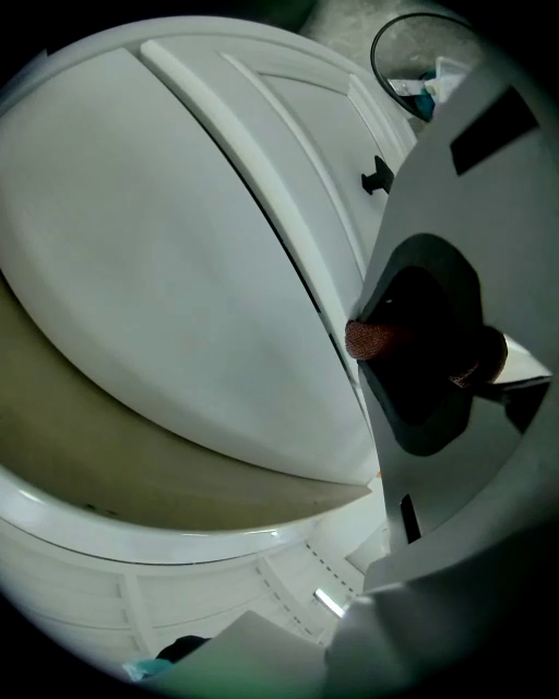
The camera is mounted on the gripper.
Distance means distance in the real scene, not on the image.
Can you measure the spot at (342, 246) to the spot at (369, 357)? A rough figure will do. 65 mm.
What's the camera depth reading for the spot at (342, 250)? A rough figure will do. 70 mm.
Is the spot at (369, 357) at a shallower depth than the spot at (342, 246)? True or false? False.
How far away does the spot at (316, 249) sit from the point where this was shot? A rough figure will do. 64 mm.
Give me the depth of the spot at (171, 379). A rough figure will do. 54 mm.
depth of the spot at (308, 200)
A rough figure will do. 54 mm.
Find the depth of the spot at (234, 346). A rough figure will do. 64 mm.
